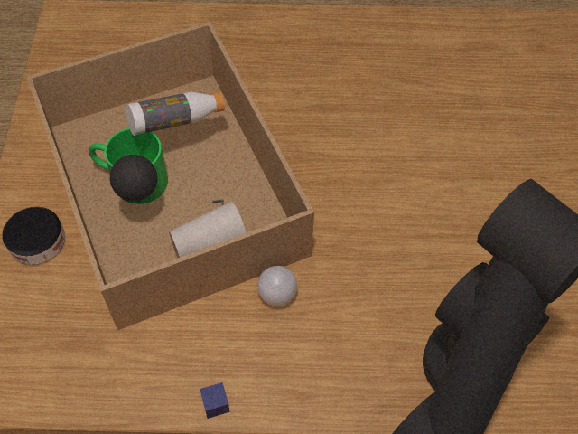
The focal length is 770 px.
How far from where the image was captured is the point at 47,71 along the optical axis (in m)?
1.188

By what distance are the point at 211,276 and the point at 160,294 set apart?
7.5cm

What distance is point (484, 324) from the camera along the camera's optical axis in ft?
2.742

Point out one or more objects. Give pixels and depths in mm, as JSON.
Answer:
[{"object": "cup", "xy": [208, 230], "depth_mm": 1099}, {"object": "block", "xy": [215, 400], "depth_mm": 1002}]

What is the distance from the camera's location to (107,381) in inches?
41.24

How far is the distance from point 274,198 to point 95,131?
1.062 ft

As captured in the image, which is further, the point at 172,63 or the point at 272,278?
the point at 172,63

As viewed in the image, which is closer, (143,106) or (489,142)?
(143,106)

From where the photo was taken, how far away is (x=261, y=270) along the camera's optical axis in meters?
1.125

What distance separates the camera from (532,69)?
4.464ft

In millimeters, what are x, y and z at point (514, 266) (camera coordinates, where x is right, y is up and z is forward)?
(234, -51, 804)

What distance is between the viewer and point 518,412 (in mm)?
1028

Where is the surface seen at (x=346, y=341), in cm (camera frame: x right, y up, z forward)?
(8.0, -17.3, 108.1)

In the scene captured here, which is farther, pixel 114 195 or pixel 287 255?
pixel 114 195

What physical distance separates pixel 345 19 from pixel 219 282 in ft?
1.955

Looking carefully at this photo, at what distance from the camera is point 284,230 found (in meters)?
1.058

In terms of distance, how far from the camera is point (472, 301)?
899 millimetres

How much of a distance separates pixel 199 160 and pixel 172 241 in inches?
6.79
